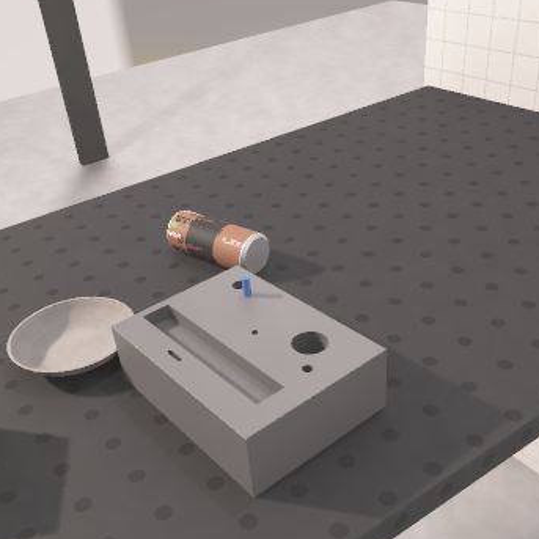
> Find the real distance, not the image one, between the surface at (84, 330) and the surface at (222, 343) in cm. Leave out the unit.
21.9
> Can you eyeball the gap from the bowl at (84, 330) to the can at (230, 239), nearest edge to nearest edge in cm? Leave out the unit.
13.5
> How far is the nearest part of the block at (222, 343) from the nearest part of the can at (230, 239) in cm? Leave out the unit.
6.8
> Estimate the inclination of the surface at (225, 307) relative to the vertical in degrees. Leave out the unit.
90
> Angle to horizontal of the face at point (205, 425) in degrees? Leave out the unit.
90
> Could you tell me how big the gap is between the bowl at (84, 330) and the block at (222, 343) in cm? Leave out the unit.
1.0
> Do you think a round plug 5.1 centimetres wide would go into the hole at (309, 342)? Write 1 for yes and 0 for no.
0
